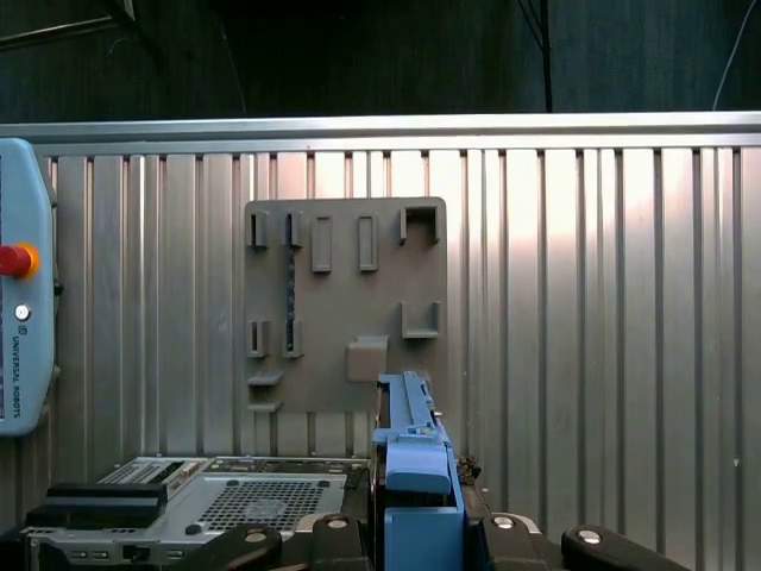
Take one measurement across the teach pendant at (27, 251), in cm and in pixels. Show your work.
Physical size ≈ 28.6 cm
Endpoints: (27, 142), (27, 433)
Apparent size = 433 − 142 = 291 px
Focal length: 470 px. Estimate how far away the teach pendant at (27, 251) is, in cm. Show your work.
Distance = focal length × physical size ÷ apparent size = 470 × 28.6 ÷ 291 = 46.2 cm
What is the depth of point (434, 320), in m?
0.457
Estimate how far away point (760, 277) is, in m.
0.473
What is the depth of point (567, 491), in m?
0.480
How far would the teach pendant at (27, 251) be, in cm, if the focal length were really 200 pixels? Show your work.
Distance = focal length × physical size ÷ apparent size = 200 × 28.6 ÷ 291 = 19.7 cm
